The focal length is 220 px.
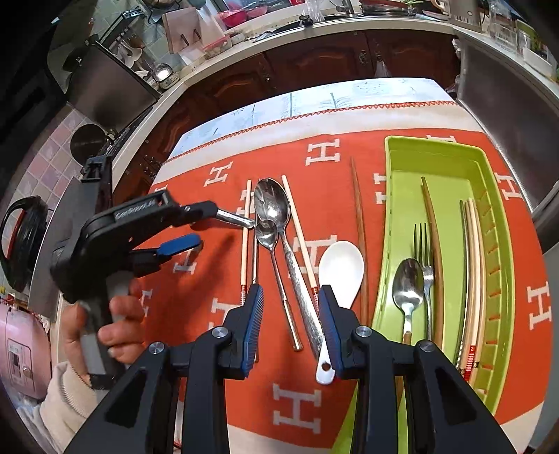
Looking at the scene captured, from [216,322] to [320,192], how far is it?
0.186 meters

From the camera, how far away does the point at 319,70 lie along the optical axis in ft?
1.946

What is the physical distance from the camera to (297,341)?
17.5 centimetres

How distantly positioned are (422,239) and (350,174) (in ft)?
0.369

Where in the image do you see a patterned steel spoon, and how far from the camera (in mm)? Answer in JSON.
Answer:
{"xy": [276, 206], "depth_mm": 234}

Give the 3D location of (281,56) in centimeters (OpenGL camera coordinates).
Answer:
(-2.8, 64.1, -54.8)

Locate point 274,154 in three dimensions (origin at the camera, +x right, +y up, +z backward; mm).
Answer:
(-22, 125, -300)

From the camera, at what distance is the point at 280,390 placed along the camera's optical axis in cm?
16.0

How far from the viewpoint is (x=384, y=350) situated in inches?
2.64

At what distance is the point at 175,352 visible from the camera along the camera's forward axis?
0.211ft

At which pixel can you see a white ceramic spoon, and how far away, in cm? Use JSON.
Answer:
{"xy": [340, 269], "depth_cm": 18.4}

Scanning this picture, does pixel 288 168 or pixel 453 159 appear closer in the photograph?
pixel 453 159

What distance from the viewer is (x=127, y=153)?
0.433 m

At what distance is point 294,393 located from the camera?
0.155 metres

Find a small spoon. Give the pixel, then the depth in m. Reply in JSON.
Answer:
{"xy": [267, 234], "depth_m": 0.230}

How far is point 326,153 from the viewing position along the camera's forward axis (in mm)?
265

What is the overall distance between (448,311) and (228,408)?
0.747ft

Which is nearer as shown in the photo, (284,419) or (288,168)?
(284,419)

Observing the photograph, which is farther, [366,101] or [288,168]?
[366,101]

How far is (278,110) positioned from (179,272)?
345 mm
